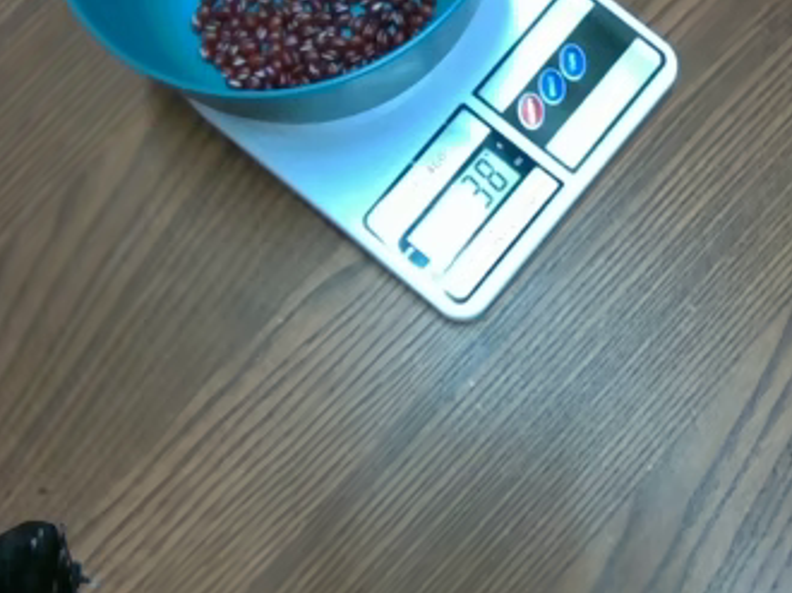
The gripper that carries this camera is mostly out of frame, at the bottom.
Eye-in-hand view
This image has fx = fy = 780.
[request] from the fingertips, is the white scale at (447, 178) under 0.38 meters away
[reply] Yes
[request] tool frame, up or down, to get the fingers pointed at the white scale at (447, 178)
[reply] Down
